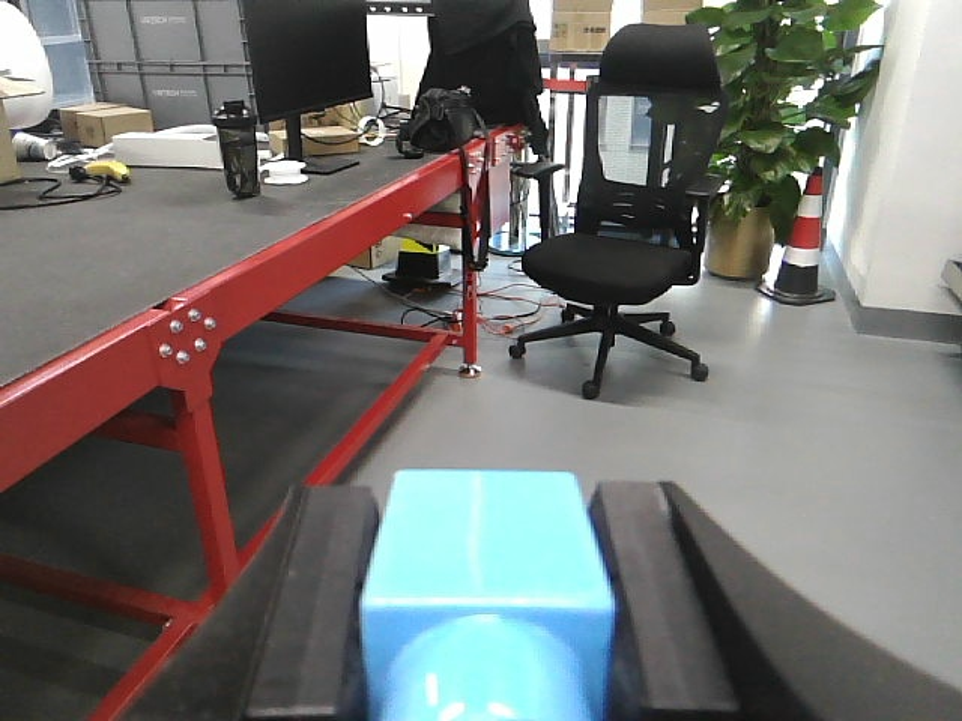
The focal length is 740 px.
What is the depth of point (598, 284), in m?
2.16
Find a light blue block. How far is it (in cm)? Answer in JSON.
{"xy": [489, 549], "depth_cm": 9.1}
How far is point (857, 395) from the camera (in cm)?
228.5
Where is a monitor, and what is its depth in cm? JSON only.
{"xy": [308, 62], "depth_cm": 178.9}
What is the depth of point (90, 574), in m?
1.58
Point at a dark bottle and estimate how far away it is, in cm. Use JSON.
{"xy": [238, 150], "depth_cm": 154.6}
